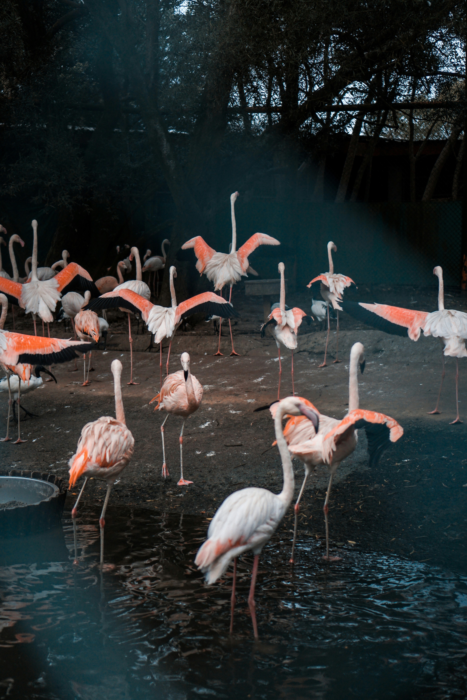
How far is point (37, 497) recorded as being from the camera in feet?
13.1

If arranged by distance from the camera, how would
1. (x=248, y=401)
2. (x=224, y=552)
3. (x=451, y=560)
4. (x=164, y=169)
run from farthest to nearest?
1. (x=164, y=169)
2. (x=248, y=401)
3. (x=451, y=560)
4. (x=224, y=552)

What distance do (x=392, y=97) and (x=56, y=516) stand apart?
732cm

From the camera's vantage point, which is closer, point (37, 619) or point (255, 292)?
point (37, 619)

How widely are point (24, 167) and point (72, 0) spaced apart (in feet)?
8.34

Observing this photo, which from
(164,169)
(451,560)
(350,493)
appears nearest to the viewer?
(451,560)

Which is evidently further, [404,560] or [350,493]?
[350,493]

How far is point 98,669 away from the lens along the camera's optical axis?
269cm

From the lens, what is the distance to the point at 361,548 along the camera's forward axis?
364 cm

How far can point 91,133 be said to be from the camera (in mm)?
11883

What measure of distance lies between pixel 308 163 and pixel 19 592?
9.96 m

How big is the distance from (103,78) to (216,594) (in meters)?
9.80

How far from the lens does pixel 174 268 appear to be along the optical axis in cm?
699

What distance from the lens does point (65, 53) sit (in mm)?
9938

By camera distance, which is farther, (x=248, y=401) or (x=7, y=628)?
(x=248, y=401)

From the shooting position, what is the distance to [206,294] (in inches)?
247

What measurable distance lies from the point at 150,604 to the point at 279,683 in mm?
862

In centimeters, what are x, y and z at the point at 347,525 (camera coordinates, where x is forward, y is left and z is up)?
(390, -73, -112)

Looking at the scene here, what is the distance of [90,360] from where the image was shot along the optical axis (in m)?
8.14

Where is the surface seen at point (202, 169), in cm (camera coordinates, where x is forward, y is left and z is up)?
(912, 46, 269)

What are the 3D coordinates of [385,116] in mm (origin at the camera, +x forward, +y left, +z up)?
(9484, -2349, 3621)

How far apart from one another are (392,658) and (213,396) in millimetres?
3928

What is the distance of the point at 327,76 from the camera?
25.1 ft
